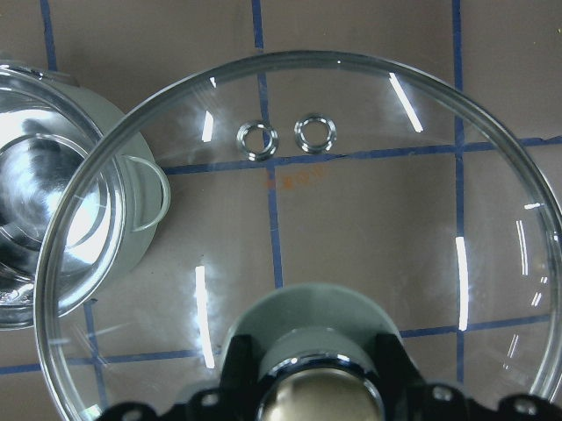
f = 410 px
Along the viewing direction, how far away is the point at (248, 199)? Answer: I'd say 19.6in.
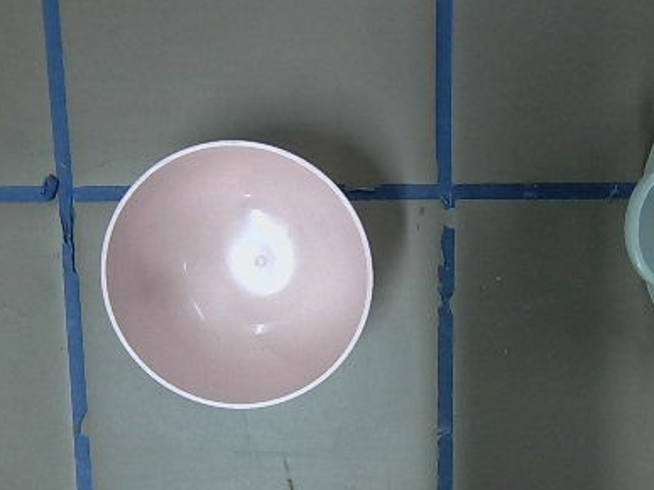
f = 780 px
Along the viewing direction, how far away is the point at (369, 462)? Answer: I'd say 20.1in.
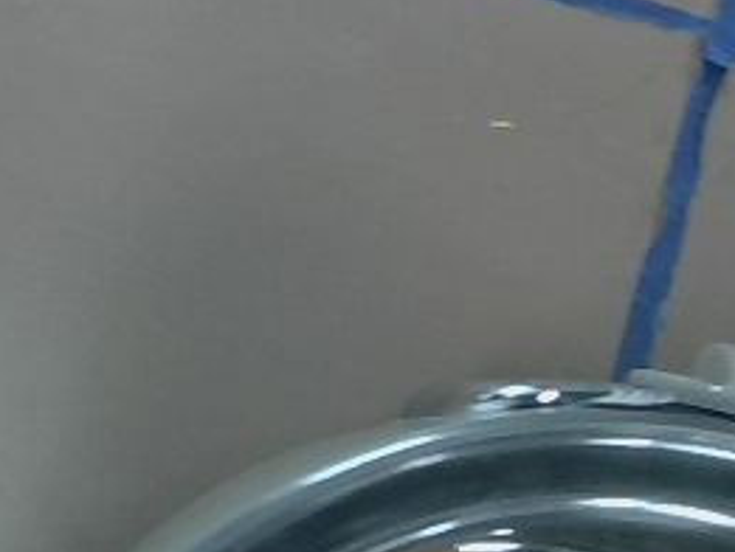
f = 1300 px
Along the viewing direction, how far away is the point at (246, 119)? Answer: I'd say 15.5in.
